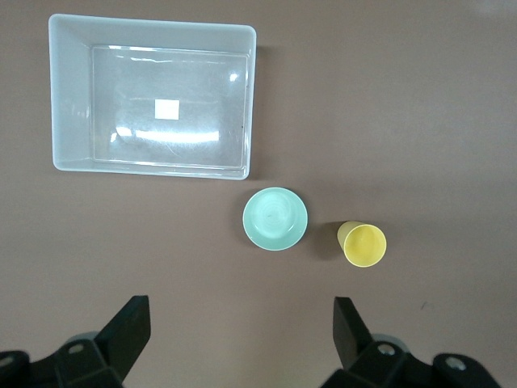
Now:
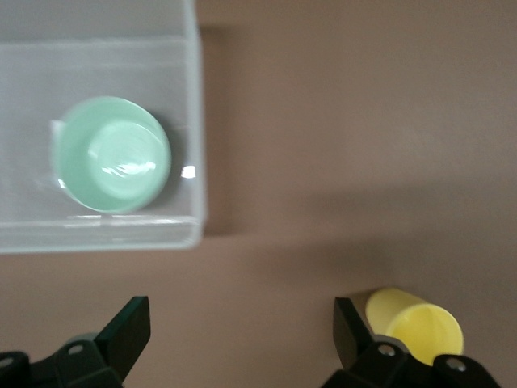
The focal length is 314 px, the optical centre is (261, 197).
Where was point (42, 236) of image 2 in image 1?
[149, 170]
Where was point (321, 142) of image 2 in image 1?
[322, 128]
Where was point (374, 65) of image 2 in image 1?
[360, 83]
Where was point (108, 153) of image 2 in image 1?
[191, 123]
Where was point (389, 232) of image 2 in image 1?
[357, 188]
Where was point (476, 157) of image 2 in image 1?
[416, 147]
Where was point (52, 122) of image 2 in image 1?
[156, 100]
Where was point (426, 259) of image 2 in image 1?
[378, 206]
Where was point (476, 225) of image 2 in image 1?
[411, 189]
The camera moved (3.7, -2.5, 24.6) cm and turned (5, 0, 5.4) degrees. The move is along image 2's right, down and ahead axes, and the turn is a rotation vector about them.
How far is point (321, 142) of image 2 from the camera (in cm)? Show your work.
In image 1: (322, 128)
Lens distortion: small
With the camera's turn undone = (322, 128) rotated by (-5, 0, -5.4) degrees = (316, 151)
Parallax in y = 151 - 142 = 9 px, too small to triangulate
Depth by eye ~ 37.6 cm
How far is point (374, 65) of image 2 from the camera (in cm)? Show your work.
In image 1: (360, 83)
Lens distortion: small
With the camera's turn undone = (360, 83) rotated by (-5, 0, -5.4) degrees = (348, 105)
Parallax in y = 105 - 65 = 40 px
Pixels from centre = 105 - 197 = -92 px
Depth = (focal length * move down - pixels from centre * move ahead) / parallax = (314 * (-2.5) - (-92) * 24.6) / 40 = (-785 - (-2263.2)) / 40 = 1478.2 / 40 = 37.0 cm
